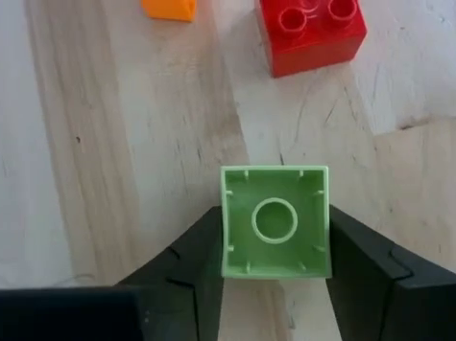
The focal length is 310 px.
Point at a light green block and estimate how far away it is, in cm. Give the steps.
Location: (276, 222)
Endpoints: (276, 166), (276, 278)
Size in pixels = 278 - 166 = 112 px
True size ≈ 3.2 cm
Depth = focal length · true size / size in pixels = 310 · 3.2 / 112 = 8.9 cm
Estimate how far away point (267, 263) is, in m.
0.091
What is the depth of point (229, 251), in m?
0.090
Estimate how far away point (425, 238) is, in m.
0.105
